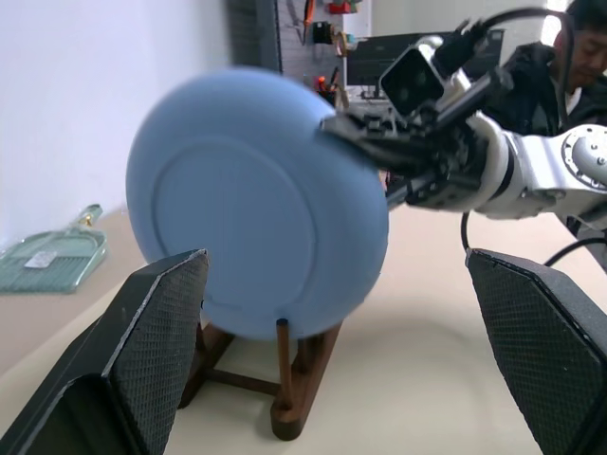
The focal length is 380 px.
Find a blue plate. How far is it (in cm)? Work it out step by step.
Location: (234, 174)
Edge pixels: (157, 105), (362, 301)
Span in the image = √((362 − 157)² + (301 − 105)²) = 284 px
Actual span ≈ 17.2 cm
Distance from the camera = focal length × actual span ÷ span in the image = 380 × 17.2 ÷ 284 = 23.0 cm
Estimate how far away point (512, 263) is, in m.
0.082
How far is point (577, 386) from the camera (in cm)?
6.2
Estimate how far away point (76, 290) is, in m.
0.467
